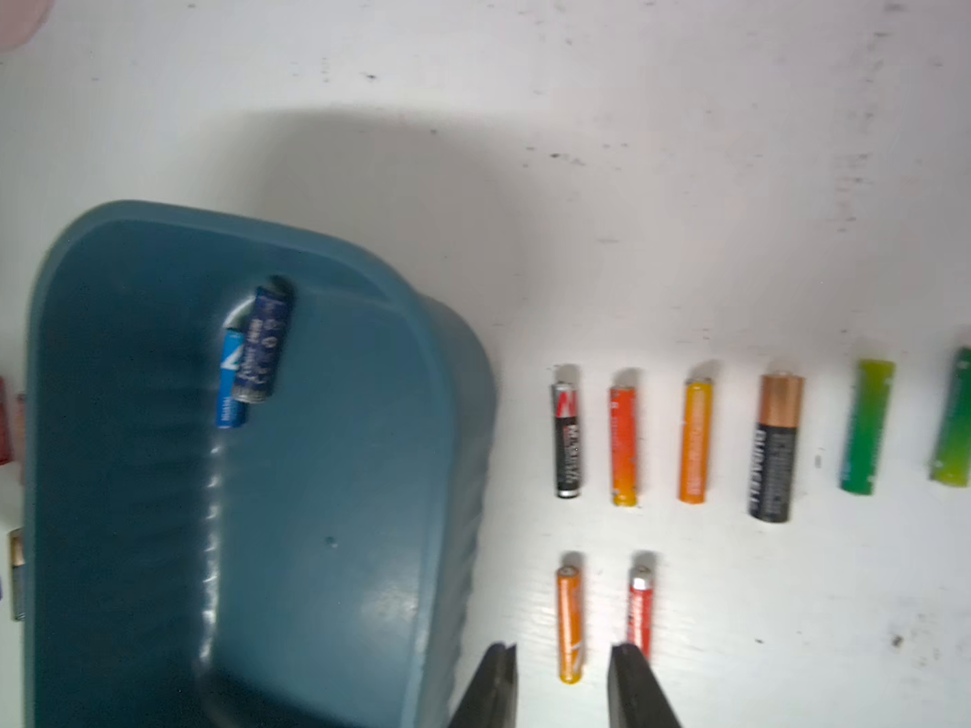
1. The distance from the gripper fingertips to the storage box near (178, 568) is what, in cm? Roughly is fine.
roughly 22 cm
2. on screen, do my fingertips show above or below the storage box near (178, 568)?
below
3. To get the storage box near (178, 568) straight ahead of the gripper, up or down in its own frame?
down
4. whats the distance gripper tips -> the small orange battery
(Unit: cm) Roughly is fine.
roughly 9 cm
